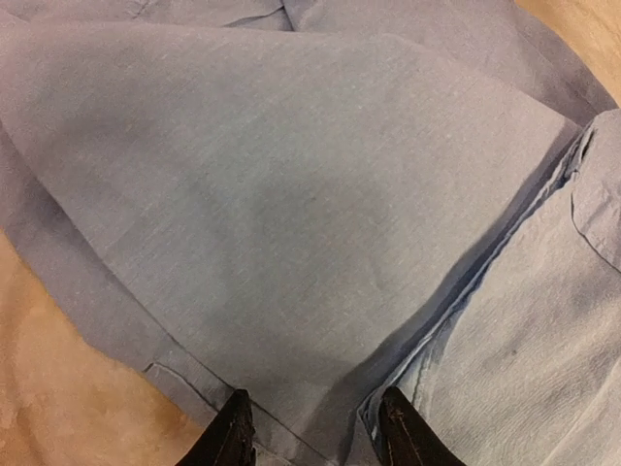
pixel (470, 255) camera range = 102 mm.
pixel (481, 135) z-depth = 105 mm.
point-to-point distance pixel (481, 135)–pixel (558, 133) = 44 mm.
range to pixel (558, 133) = 111 mm.
